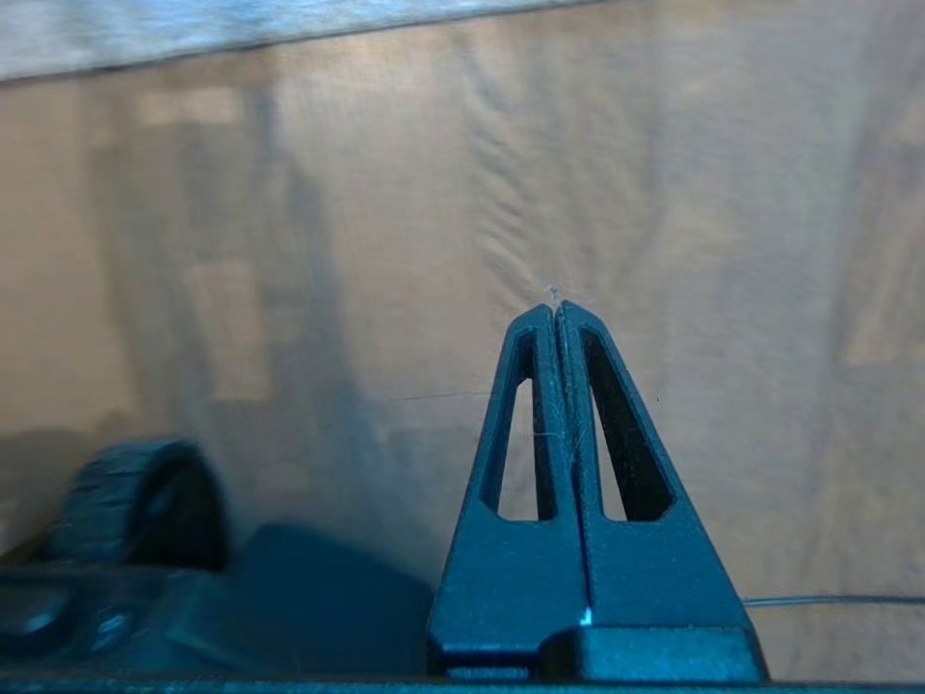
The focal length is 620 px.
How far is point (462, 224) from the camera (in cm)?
43.9
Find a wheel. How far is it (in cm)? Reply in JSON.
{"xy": [141, 509], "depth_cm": 45.3}
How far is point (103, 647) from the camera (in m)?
0.342
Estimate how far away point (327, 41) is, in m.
0.391
